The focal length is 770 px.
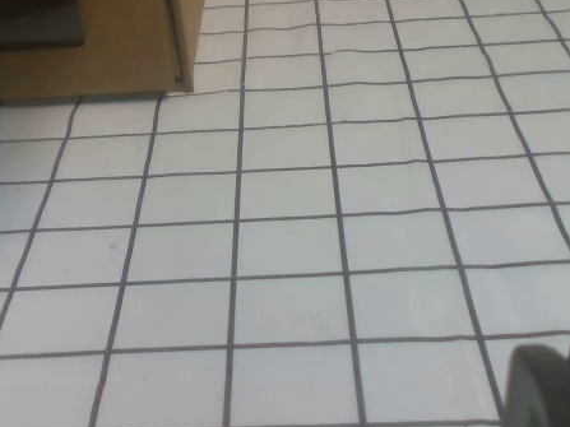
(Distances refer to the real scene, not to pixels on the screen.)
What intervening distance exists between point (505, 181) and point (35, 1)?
0.827 feet

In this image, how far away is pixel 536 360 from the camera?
0.104m

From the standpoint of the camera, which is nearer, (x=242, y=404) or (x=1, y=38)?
(x=242, y=404)

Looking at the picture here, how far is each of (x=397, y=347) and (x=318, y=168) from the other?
0.123m

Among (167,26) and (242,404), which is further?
(167,26)

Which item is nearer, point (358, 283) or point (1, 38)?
point (358, 283)

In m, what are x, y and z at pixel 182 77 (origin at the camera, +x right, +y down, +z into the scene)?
(-0.058, -0.077, 0.439)

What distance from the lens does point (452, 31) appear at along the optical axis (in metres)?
0.500

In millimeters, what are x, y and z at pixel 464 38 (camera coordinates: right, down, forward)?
(111, -108, 491)

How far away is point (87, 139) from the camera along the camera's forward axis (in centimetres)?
41.3

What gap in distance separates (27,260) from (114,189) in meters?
0.060

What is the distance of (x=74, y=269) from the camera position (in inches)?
13.08

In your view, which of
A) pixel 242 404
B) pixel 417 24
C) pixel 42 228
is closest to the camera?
pixel 242 404

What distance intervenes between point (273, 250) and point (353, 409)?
92mm

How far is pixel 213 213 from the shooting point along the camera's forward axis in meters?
0.361

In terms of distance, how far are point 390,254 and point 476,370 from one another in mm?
70

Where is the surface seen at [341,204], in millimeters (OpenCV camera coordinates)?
(26, -4, 364)

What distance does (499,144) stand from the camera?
0.400m

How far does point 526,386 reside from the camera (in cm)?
9.9

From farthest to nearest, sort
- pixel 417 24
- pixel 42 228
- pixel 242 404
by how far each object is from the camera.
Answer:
pixel 417 24 > pixel 42 228 > pixel 242 404

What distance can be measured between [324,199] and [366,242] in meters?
0.037

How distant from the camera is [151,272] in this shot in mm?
330

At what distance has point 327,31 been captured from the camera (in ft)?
1.656
